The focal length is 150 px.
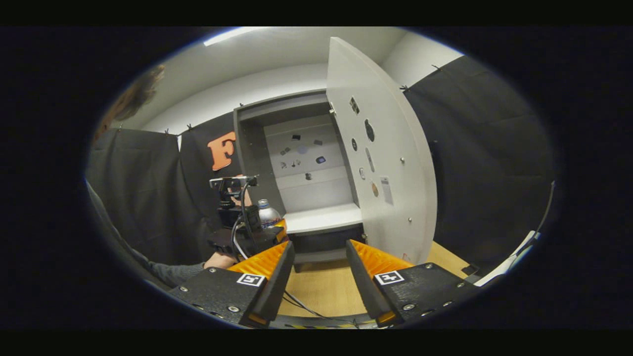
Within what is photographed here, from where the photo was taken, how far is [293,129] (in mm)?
844

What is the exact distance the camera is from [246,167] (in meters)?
0.563

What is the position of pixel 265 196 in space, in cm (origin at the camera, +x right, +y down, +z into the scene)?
(-24.9, 3.3, 69.5)

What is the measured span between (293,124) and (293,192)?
0.483 meters

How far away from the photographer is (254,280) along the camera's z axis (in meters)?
0.067

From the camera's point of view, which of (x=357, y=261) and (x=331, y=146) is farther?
(x=331, y=146)

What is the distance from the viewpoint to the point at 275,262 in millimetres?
106

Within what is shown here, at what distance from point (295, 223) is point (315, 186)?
1.015 ft

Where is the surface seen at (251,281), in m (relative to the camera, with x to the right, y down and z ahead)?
(-0.039, 0.061, 0.065)

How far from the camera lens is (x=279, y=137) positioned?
0.831m

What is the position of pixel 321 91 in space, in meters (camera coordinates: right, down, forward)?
(0.020, -0.484, 0.504)

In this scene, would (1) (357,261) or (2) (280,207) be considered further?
(2) (280,207)

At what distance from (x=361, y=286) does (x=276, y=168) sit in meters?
0.866

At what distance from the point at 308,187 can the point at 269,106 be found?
1.914 ft

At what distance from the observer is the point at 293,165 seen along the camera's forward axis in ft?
2.937

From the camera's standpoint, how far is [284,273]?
10.0 cm

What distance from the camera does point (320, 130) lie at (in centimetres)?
87.5

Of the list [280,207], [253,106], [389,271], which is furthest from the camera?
[280,207]

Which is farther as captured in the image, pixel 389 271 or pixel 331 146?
pixel 331 146

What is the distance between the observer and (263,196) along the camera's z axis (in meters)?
0.681

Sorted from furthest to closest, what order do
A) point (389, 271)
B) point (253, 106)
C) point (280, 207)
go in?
point (280, 207), point (253, 106), point (389, 271)

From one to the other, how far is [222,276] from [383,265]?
0.371ft

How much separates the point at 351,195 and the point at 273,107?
72.3 cm
